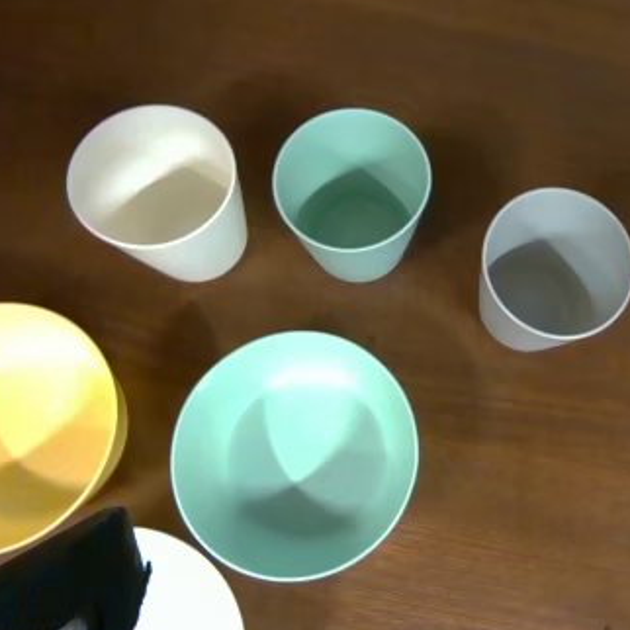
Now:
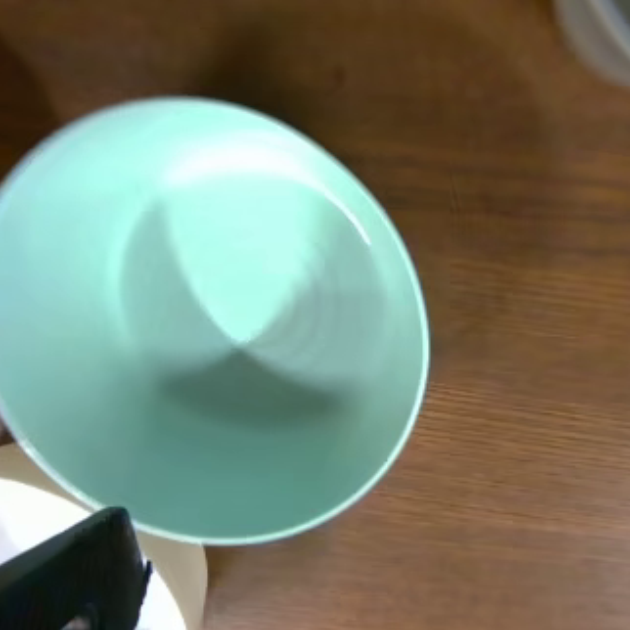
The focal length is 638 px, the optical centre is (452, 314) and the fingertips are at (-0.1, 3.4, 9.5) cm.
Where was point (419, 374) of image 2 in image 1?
[402, 501]
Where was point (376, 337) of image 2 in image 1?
[378, 481]
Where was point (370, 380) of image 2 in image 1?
[371, 507]
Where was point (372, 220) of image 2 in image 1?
[390, 400]
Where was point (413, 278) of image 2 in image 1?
[414, 436]
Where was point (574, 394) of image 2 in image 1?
[494, 525]
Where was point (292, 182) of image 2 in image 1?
[340, 388]
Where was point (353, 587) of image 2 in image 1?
out of view
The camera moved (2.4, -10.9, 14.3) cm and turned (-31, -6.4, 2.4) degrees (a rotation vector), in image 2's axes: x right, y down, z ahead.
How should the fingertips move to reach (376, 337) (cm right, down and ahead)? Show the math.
In image 1: (378, 481)
Lens distortion: small
Corrected for the turn = (378, 481) rotated by (31, 6.4, -2.4) degrees = (451, 128)
Parallax in y = 128 - 337 = -209 px
Pixels from centre = 128 - 314 = -186 px
Depth = (focal length · move down - pixels from centre · move ahead) / parallax = (638 · (-10.9) - (-186) · 14.3) / (-209) = (-6954.2 - (-2659.8)) / (-209) = -4294.4 / (-209) = 20.5 cm
Right of the camera = (x - centre x) · depth / focal length = (376 - 452) · 20.5 / 638 = -2.4 cm
Down from the camera = (y - centre y) · depth / focal length = (337 - 314) · 20.5 / 638 = 0.7 cm
From the fingertips = (right, down, depth) - fingertips = (-2.4, 0.7, 20.5) - (-0.1, 3.4, 9.5) = (-2.3, -2.7, 11.0) cm
Between the fingers? no
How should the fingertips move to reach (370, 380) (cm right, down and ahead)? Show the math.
In image 1: (371, 507)
Lens distortion: small
Corrected for the turn = (371, 507) rotated by (31, 6.4, -2.4) degrees = (446, 154)
Parallax in y = 154 - 380 = -226 px
Pixels from centre = 154 - 314 = -160 px
Depth = (focal length · move down - pixels from centre · move ahead) / parallax = (638 · (-10.9) - (-160) · 14.3) / (-226) = (-6954.2 - (-2288)) / (-226) = -4666.2 / (-226) = 20.6 cm
Right of the camera = (x - centre x) · depth / focal length = (370 - 452) · 20.6 / 638 = -2.6 cm
Down from the camera = (y - centre y) · depth / focal length = (380 - 314) · 20.6 / 638 = 2.1 cm
From the fingertips = (right, down, depth) - fingertips = (-2.6, 2.1, 20.6) - (-0.1, 3.4, 9.5) = (-2.5, -1.3, 11.1) cm
Between the fingers? no
